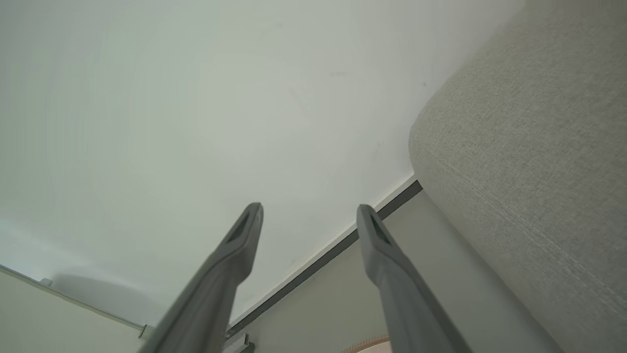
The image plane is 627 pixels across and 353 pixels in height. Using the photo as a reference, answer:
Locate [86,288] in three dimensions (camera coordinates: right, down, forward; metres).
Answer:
(-0.892, 0.367, 0.904)

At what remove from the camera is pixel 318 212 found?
78.1 cm

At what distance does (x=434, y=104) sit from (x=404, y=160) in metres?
0.351

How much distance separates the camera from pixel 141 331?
804mm

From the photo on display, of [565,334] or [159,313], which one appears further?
[159,313]

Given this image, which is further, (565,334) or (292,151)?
(292,151)

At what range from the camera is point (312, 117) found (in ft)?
2.032

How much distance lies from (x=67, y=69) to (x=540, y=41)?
2.851 ft

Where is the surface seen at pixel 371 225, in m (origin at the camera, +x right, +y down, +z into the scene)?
(0.024, 0.012, 0.094)

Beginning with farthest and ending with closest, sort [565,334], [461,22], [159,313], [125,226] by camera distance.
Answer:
[159,313] > [125,226] > [461,22] > [565,334]

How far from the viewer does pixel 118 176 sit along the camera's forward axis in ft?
2.203

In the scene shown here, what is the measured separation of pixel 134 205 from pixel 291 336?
2.191ft

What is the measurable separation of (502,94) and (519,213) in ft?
0.449

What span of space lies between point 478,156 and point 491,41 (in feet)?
0.670

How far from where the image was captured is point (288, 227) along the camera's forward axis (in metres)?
0.806

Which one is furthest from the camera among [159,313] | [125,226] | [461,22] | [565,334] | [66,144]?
[159,313]

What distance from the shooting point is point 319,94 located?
59.2 cm

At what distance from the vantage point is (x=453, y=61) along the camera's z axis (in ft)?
1.858

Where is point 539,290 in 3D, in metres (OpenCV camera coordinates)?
(0.191, 0.080, 0.189)

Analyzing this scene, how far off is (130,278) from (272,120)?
82.6 centimetres

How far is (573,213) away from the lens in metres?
0.161

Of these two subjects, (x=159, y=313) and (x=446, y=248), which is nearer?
(x=446, y=248)

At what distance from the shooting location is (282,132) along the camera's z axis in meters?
0.636
